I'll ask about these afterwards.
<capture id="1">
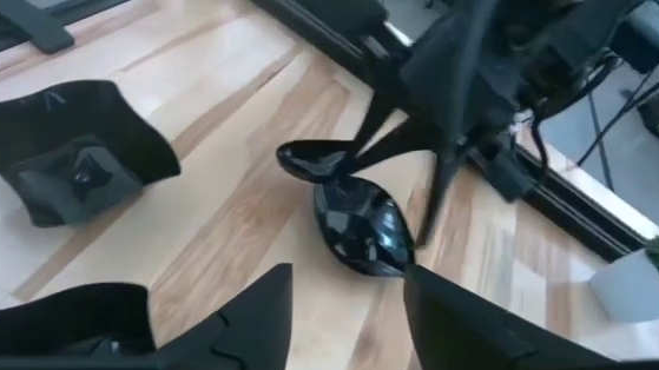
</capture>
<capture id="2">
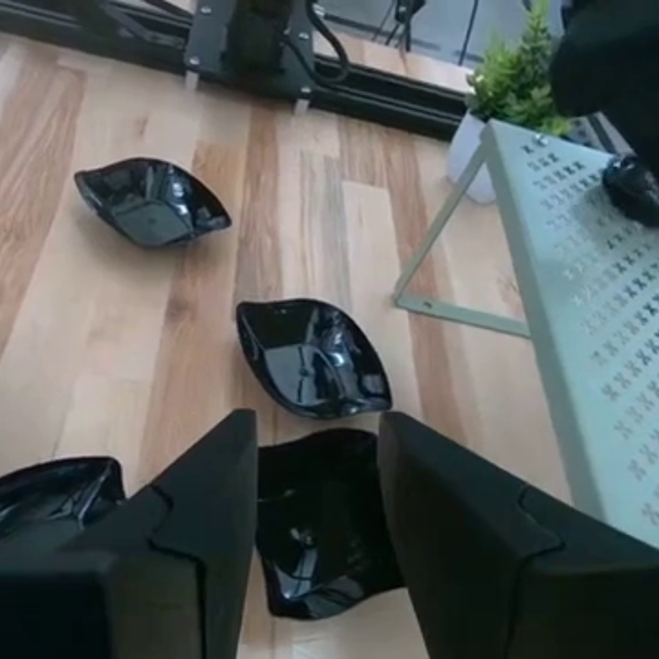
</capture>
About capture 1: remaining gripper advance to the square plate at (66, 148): 15 cm.
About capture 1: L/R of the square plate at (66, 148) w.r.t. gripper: Left.
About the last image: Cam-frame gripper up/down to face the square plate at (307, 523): Down.
